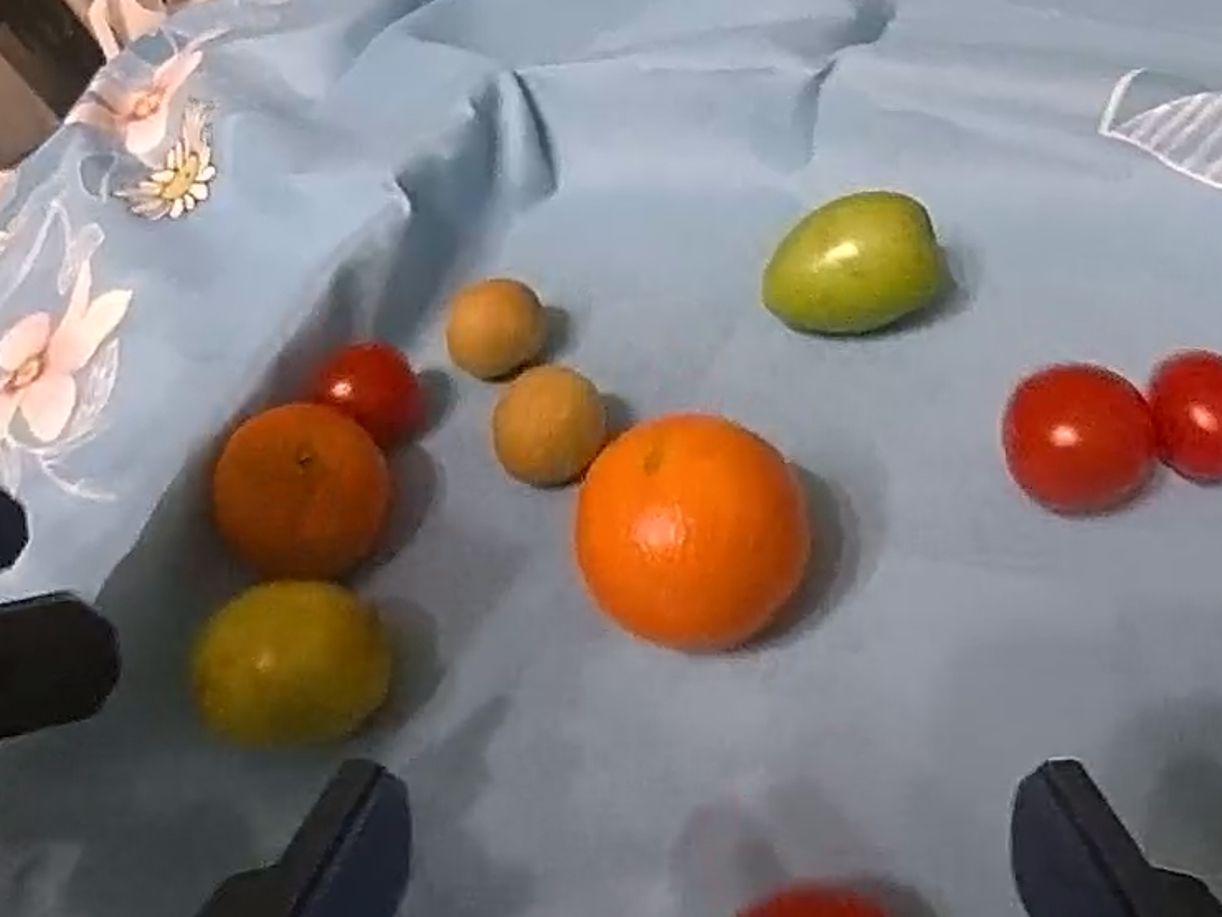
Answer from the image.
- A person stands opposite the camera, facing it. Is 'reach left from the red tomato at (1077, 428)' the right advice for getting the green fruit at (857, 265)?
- No
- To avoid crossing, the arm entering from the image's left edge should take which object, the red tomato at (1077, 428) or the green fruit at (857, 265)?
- The green fruit
